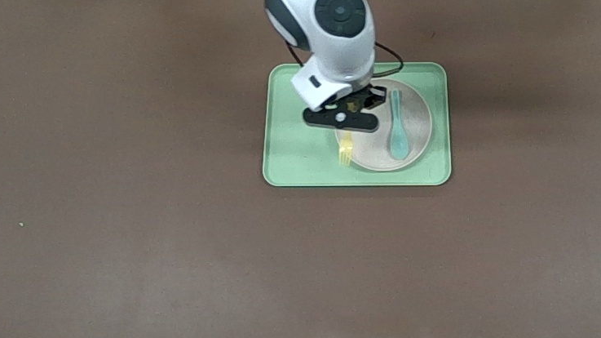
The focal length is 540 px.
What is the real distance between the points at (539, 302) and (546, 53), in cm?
51.9
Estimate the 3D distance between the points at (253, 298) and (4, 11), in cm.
88.4
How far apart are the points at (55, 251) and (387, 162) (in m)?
0.67
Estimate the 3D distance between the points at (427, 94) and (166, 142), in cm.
55.8
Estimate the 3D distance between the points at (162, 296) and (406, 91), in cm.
62.4
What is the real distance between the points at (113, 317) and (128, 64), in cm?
52.3
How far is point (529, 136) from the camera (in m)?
1.12
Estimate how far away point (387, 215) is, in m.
1.06
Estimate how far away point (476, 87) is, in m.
1.16
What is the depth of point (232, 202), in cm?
108.3
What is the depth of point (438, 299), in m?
1.01
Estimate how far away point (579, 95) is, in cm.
114.9
